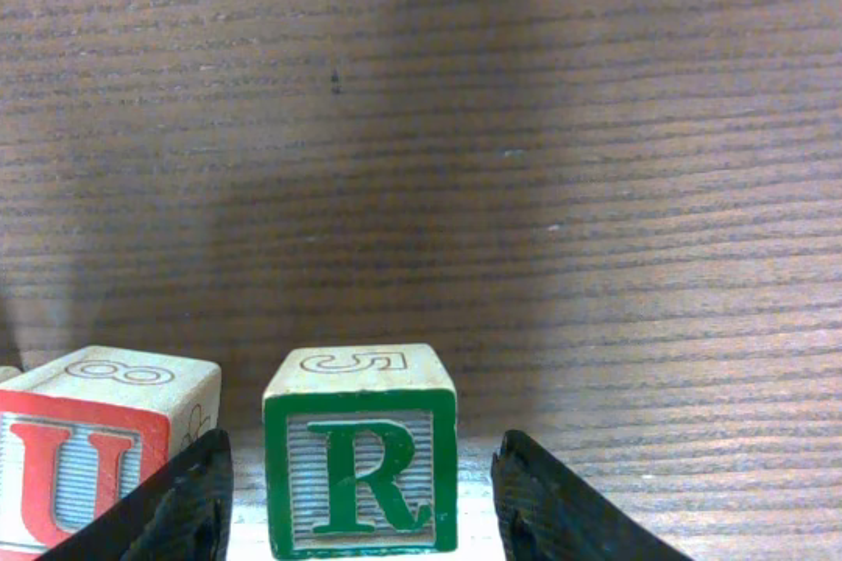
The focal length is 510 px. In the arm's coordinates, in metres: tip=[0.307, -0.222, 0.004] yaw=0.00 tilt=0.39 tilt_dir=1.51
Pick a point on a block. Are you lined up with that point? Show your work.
Block: pixel (357, 399)
Where the gripper would land: (354, 459)
Error right in the image ≈ 0.000 m
Error up in the image ≈ 0.016 m
Image right, in the arm's axes = (cos(yaw), sin(yaw)) = (cos(0.00), sin(0.00)) = (1.000, 0.000)
Image up, in the arm's axes = (-sin(yaw), cos(yaw)) = (0.000, 1.000)
Move = error right × image right + error up × image up = 0.000 × (1.000, 0.000) + 0.016 × (0.000, 1.000) = (0.000, 0.016) m
Target = tip + move = (0.307, -0.222) + (0.000, 0.016) = (0.307, -0.206) m
Length of the move = √(0.000² + 0.016²) = 0.016 m
Lined up (within 0.02 m)? 0.016 < 0.02, so yes
